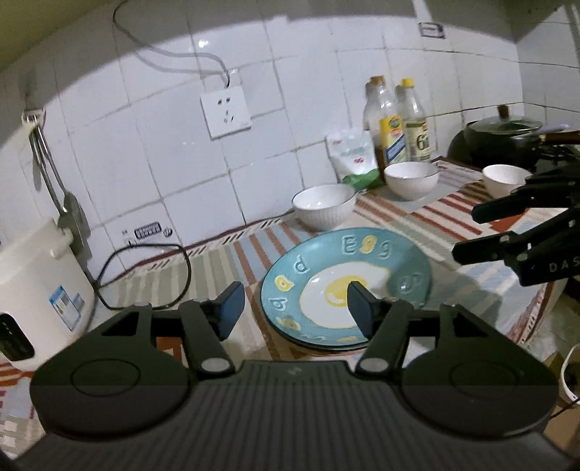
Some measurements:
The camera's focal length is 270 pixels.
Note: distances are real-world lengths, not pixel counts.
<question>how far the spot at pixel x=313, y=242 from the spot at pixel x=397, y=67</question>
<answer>approx. 53.1 cm</answer>
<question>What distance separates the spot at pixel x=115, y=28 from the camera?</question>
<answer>approx. 33.9 cm</answer>
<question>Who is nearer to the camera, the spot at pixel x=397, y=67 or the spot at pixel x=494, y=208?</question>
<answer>the spot at pixel x=494, y=208</answer>
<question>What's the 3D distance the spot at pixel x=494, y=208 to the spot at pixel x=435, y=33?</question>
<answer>approx. 71.0 cm</answer>
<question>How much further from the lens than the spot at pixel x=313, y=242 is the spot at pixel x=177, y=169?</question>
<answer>approx. 11.5 cm</answer>
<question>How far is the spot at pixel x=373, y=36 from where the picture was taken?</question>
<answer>approx. 52.8 cm</answer>
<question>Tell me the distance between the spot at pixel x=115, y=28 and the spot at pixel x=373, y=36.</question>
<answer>approx. 58.5 cm</answer>
